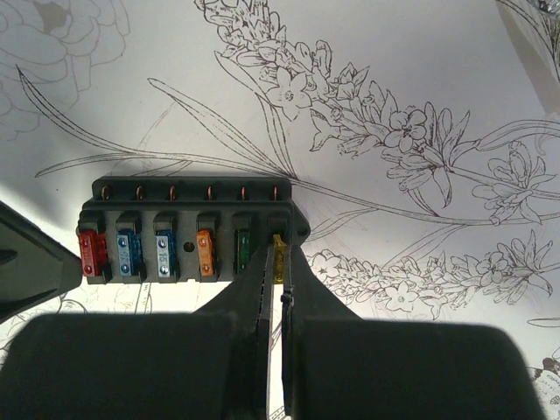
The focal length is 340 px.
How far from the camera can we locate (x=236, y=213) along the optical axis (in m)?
0.149

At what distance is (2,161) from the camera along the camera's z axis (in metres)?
0.160

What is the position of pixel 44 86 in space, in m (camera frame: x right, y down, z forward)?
(-0.107, -0.056, 0.152)

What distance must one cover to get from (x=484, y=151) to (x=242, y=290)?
0.508 ft

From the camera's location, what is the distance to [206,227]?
14.5 centimetres

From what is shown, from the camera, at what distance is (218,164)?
0.169 m

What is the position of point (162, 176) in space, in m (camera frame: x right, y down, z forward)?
(-0.059, -0.018, 0.168)

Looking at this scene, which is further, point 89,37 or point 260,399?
point 89,37

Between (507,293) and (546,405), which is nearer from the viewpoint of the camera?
(507,293)

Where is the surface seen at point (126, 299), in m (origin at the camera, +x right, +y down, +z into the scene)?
(-0.085, 0.048, 0.186)

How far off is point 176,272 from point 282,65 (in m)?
0.105

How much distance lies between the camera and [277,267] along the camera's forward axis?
11.8 cm

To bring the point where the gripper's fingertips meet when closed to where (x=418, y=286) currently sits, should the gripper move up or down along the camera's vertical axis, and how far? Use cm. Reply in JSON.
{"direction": "down", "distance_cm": 2.6}

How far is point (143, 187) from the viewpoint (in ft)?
0.516

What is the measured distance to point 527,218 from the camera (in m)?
0.193

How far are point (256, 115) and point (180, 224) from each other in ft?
0.205

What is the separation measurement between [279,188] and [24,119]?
12.1 centimetres

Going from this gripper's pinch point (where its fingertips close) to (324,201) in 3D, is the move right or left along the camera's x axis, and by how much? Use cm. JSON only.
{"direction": "right", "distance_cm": 2.7}

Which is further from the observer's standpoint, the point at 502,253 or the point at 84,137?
the point at 502,253

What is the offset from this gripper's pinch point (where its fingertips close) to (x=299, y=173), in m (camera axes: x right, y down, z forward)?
(0.014, -0.037, 0.025)

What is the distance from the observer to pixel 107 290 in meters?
0.184

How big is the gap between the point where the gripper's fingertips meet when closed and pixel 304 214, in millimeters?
40

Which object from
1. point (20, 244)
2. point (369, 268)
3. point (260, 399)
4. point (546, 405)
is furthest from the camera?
point (546, 405)

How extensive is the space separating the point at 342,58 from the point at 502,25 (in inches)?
3.09

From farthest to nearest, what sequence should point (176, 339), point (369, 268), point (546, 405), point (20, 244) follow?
point (546, 405), point (369, 268), point (20, 244), point (176, 339)

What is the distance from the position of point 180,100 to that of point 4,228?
0.087 m

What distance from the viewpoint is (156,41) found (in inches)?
5.95
